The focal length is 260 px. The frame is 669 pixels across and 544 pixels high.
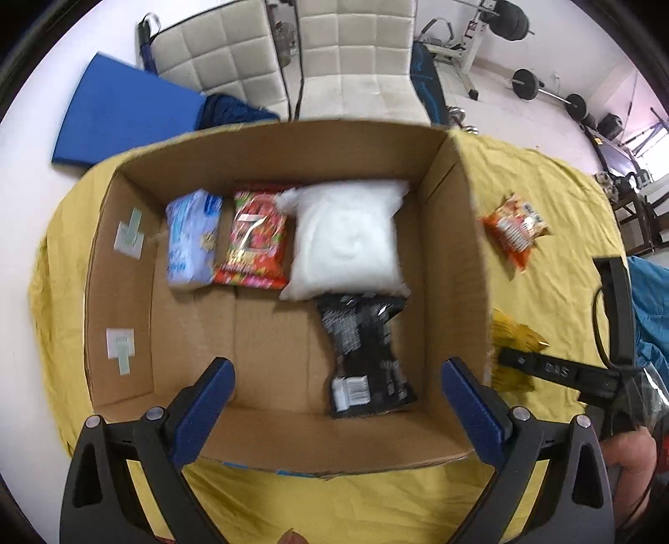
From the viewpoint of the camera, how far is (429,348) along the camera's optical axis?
235 millimetres

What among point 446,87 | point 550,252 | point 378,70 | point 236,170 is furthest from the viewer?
point 446,87

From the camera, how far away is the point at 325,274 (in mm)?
207

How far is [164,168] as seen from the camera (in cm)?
20.1

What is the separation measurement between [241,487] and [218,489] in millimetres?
36

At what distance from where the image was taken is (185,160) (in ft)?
0.646

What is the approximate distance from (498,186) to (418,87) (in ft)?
4.032

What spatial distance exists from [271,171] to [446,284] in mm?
197

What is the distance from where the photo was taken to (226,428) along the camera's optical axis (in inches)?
7.19

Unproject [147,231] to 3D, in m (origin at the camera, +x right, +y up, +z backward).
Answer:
(-0.230, 0.065, -0.247)

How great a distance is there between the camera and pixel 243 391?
0.242 metres

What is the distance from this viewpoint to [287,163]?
8.71 inches

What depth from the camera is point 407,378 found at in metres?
0.242

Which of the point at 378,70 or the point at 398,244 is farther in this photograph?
the point at 378,70

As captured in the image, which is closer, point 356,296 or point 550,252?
point 356,296

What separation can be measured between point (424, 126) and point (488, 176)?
0.176m

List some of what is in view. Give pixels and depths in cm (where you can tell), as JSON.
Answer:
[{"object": "blue mat", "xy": [121, 113]}, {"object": "open cardboard box", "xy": [456, 260], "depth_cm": 18.8}, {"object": "yellow cloth", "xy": [356, 498], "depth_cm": 22.0}, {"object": "yellow packet", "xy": [512, 339], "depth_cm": 20.6}, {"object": "black packet", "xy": [368, 360], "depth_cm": 22.1}, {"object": "red snack bag", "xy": [255, 239], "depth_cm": 23.7}]

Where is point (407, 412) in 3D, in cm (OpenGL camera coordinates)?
(7.4, -13.1, -23.2)
